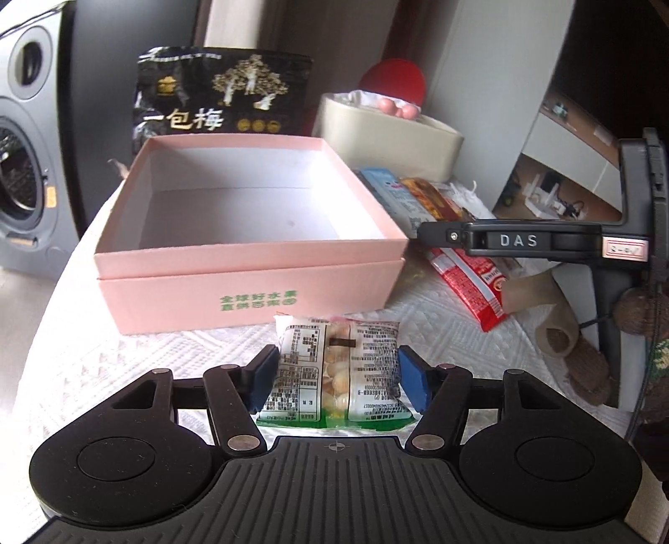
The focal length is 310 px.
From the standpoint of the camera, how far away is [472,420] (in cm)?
18.3

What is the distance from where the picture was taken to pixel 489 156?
102.6 cm

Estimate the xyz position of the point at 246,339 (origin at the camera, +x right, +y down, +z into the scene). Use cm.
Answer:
(-5.9, 4.2, 19.8)

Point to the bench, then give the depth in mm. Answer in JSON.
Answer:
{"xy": [126, 359], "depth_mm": 160}

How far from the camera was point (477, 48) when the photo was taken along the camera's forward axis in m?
0.756

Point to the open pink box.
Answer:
(251, 234)

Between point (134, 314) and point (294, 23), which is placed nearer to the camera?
point (134, 314)

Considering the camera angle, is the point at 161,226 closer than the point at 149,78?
Yes

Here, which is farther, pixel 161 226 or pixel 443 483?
pixel 161 226

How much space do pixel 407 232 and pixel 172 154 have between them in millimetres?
253

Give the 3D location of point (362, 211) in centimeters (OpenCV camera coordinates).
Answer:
(2.2, -5.4, 25.8)

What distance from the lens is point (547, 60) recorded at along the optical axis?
2.409ft

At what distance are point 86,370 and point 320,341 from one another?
0.503ft

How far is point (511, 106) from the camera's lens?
0.882m

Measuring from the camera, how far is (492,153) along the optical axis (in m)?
1.018

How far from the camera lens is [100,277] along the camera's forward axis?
0.137 meters

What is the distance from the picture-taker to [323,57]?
2.219 feet

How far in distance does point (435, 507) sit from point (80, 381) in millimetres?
202

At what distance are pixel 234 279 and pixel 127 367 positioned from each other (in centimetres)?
9.1
